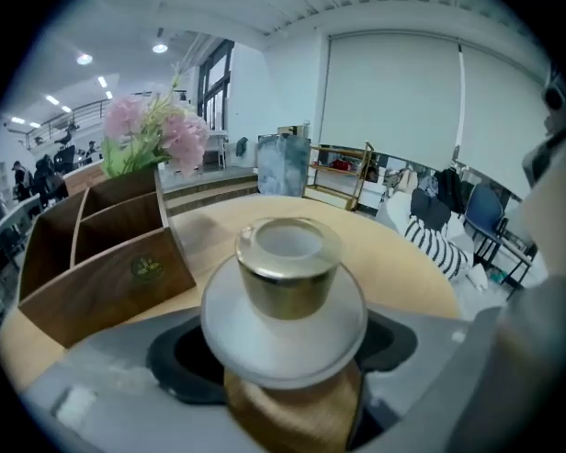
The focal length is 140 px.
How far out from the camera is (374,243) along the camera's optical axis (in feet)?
0.675

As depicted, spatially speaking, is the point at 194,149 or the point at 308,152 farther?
the point at 308,152

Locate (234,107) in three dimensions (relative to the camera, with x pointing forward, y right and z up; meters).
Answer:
(2.313, -1.005, 2.496)

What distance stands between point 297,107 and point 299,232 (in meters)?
2.223

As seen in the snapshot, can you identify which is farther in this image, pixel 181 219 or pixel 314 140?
pixel 314 140

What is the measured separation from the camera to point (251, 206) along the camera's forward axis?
30.3 cm

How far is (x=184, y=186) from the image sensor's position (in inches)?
59.83

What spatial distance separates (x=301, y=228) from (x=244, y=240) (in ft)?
0.100

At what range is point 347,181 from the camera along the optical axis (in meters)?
1.550

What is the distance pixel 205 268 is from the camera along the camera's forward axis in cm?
14.2

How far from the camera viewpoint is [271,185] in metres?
1.707

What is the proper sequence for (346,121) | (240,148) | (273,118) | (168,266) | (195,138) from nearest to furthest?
(168,266) < (195,138) < (346,121) < (273,118) < (240,148)

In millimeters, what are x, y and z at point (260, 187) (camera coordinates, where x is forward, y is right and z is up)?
(1863, -309, 532)

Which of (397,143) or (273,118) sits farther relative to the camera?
(273,118)

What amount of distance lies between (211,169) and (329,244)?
8.912ft

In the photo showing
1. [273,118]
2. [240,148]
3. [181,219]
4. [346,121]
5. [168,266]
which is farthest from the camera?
[240,148]

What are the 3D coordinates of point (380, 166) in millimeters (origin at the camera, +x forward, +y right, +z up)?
(1339, 1122, 701)

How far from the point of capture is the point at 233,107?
2.330 meters

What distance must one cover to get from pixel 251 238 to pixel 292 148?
1629 mm

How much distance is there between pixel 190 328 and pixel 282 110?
2436 millimetres

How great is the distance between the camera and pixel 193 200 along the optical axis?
138.3 centimetres

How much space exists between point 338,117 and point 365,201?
112.9 centimetres

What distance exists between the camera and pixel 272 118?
6.193ft
